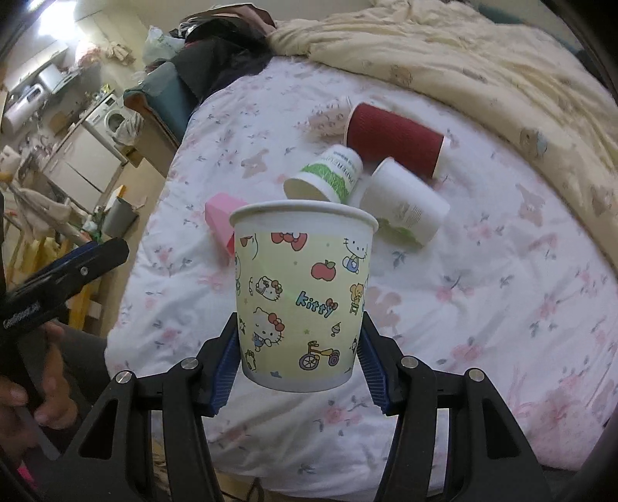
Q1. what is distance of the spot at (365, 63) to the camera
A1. Roughly 0.377 m.

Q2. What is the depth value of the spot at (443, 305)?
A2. Roughly 0.194 m.

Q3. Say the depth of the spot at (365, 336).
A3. Roughly 0.094 m.

